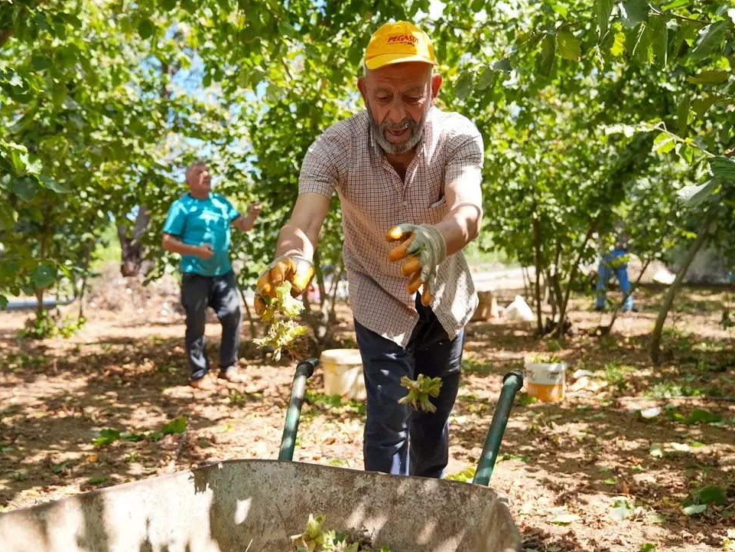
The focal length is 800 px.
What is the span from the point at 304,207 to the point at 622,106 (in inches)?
217

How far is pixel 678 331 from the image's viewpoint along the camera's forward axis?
32.6 ft

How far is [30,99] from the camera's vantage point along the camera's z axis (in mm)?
4419

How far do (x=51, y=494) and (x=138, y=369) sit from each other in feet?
13.3

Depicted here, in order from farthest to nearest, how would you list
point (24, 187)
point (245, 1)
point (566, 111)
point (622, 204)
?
point (566, 111) → point (622, 204) → point (245, 1) → point (24, 187)

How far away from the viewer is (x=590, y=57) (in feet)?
15.4

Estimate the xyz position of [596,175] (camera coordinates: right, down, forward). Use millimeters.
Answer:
(2355, -1029, 8345)

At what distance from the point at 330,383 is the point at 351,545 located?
4.22 m

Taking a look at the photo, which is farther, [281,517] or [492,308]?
[492,308]

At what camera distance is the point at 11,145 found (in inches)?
132

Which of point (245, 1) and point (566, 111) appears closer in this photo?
point (245, 1)

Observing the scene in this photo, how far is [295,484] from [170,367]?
6.23 meters

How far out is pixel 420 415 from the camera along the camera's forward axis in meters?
3.12

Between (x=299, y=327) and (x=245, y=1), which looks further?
(x=245, y=1)

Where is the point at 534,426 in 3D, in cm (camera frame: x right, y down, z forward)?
(111, 99, 535)

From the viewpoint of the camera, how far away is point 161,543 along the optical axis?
200 centimetres

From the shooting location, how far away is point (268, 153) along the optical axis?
7.49 meters

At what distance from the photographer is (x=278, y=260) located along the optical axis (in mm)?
2213

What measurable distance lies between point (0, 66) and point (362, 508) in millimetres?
2479

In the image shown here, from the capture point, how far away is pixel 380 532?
7.05ft

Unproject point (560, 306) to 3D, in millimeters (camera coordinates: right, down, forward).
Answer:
(2233, 355, 9392)

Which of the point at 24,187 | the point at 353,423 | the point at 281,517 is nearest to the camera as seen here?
the point at 281,517

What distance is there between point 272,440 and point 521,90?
9.04 ft
